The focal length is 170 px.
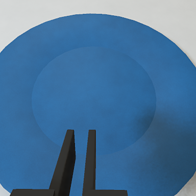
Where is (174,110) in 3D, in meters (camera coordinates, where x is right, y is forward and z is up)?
(0.084, 0.192, -0.013)

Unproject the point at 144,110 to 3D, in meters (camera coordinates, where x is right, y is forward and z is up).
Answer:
(0.053, 0.197, -0.013)

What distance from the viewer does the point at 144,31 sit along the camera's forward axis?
0.799 feet

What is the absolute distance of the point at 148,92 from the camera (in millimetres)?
209

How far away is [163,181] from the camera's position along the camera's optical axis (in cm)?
15.3

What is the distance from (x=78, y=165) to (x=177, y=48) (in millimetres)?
188

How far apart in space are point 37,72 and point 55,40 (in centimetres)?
5.4

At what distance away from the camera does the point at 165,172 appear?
15.7 centimetres

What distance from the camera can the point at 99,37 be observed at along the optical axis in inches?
9.60

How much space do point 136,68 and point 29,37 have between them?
0.147m

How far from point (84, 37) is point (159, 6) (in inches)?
5.94

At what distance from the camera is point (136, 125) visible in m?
0.188

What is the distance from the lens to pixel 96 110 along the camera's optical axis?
0.195 metres

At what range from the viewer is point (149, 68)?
224mm

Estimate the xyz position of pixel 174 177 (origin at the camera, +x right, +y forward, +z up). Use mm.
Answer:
(67, 154, -70)

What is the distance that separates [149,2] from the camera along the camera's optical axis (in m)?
0.300

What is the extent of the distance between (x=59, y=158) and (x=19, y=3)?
11.91 inches
